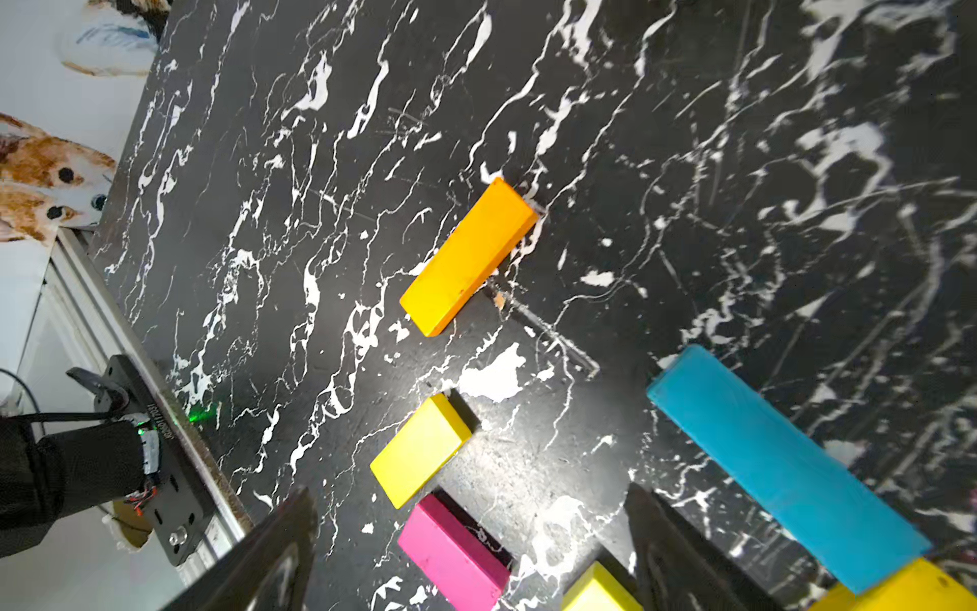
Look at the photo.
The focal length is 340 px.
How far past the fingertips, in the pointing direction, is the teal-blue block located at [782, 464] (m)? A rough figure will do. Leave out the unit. 0.03
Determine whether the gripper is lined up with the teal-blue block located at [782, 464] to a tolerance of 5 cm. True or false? false
